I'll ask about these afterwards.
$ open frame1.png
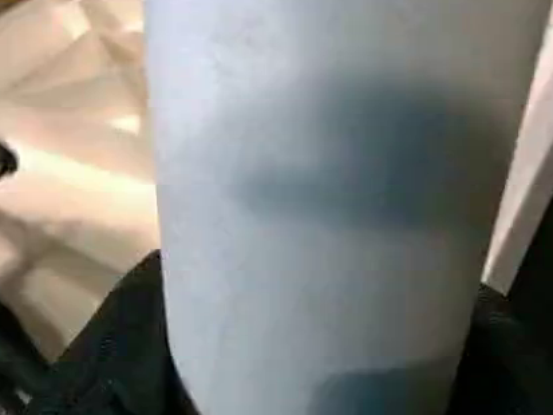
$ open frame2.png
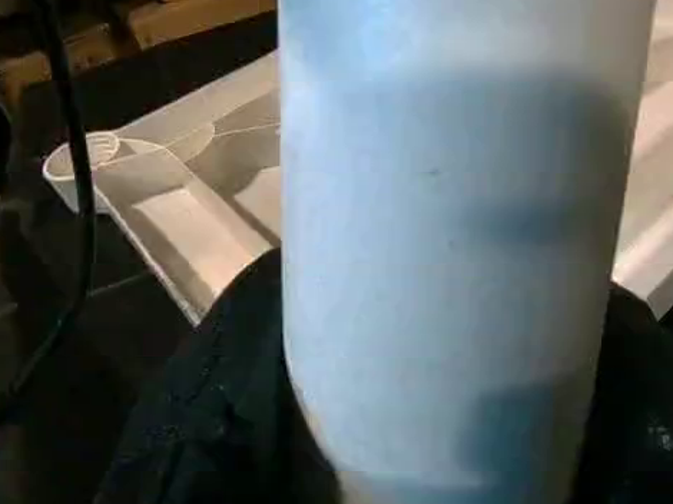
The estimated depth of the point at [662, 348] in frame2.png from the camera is 7 centimeters.
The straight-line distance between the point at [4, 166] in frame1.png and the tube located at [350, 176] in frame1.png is 23 centimeters.
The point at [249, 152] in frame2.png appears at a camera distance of 45 centimeters.
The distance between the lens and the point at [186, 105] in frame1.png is 6 centimeters.
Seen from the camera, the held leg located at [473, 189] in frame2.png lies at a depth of 6 centimeters.
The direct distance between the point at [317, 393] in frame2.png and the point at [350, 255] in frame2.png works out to 2 centimeters.
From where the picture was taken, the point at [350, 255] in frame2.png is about 6 centimeters away.
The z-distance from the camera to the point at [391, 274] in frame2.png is 6 centimeters.
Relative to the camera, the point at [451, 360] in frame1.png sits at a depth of 7 centimeters.
